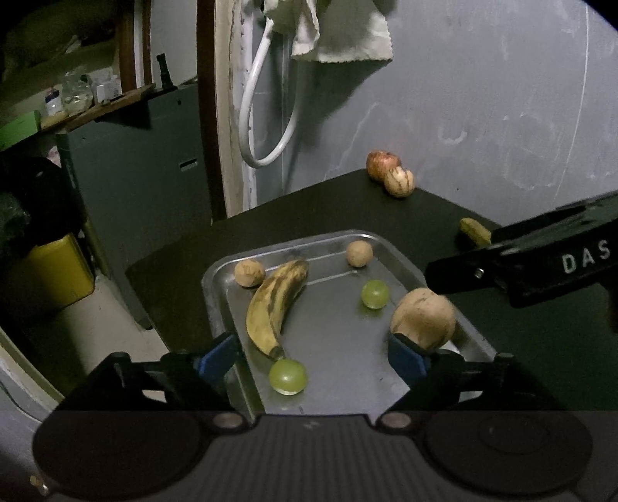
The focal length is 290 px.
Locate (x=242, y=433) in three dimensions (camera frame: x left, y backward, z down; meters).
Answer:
(0.016, -0.055, 0.037)

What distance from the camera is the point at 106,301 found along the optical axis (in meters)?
1.205

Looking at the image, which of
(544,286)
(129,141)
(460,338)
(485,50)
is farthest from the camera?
(129,141)

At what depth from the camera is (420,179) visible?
19.73 inches

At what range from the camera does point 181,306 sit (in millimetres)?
252

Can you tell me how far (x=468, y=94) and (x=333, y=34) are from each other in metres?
0.258

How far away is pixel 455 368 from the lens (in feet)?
0.280

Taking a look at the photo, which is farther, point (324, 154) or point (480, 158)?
point (324, 154)

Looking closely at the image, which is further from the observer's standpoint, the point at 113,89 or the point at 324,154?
the point at 113,89

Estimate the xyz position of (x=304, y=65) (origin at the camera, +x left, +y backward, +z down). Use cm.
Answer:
(1.7, -53.3, -45.6)

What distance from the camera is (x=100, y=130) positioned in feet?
1.988

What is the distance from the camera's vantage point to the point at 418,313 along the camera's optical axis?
0.204m

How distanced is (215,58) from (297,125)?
0.881 feet

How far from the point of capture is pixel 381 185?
49.4cm

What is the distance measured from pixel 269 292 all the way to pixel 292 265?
4.1 centimetres

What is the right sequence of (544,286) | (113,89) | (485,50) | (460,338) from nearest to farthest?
(544,286) → (460,338) → (485,50) → (113,89)

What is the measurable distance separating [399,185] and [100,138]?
33.18 inches

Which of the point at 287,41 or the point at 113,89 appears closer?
the point at 287,41

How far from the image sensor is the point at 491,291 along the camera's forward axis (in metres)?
0.290

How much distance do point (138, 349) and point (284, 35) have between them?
1.236m

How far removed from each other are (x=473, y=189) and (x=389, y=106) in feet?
0.724

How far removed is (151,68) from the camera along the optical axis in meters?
1.113

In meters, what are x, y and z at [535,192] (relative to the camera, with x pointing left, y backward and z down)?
(-0.367, -0.354, -0.121)
